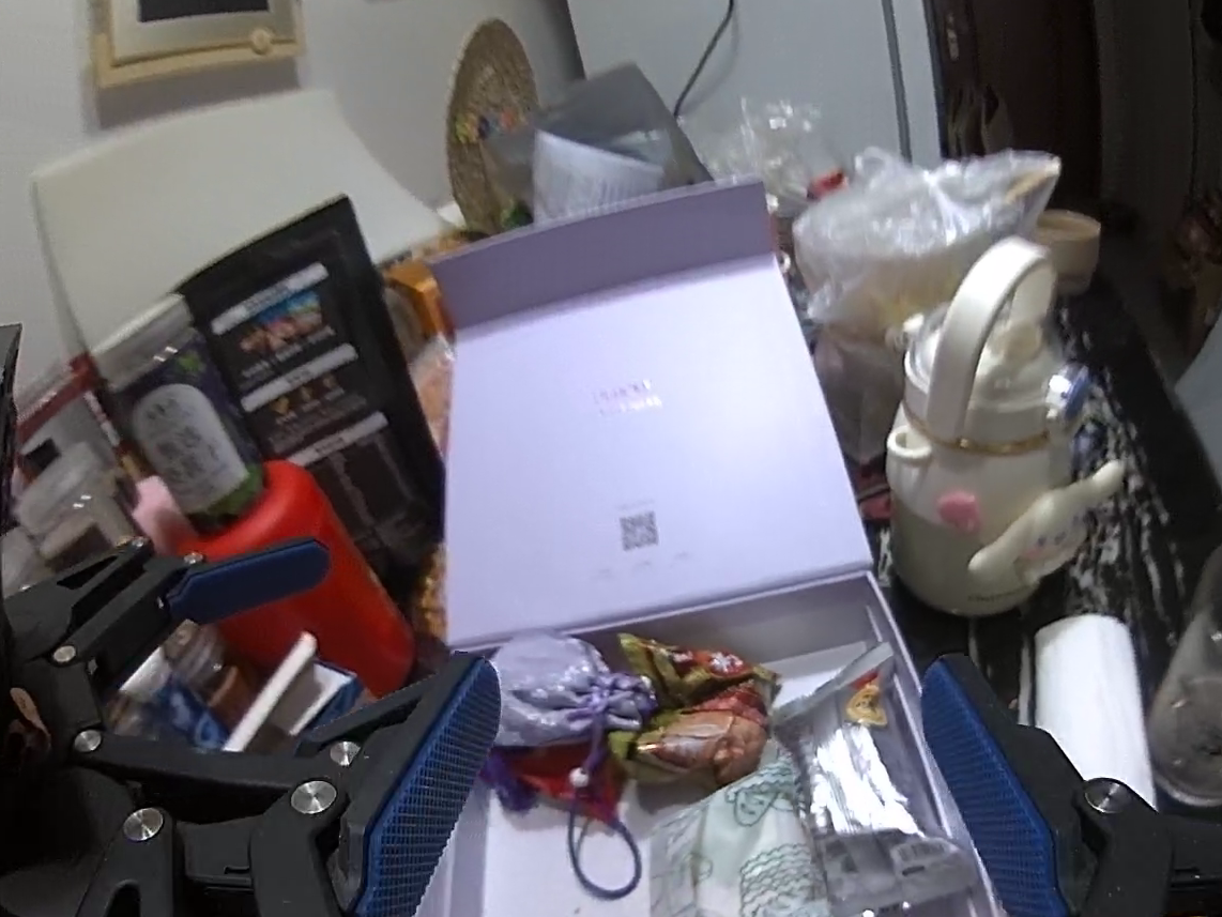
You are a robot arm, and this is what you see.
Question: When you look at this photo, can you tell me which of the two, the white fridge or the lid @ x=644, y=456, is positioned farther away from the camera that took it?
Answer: When the white fridge and the lid @ x=644, y=456 are compared by camera distance, the farther is the white fridge.

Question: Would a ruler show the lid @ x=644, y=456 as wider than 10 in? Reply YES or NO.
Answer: NO.

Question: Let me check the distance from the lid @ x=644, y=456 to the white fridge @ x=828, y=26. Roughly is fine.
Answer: The Euclidean distance from the lid @ x=644, y=456 to the white fridge @ x=828, y=26 measures 29 in.

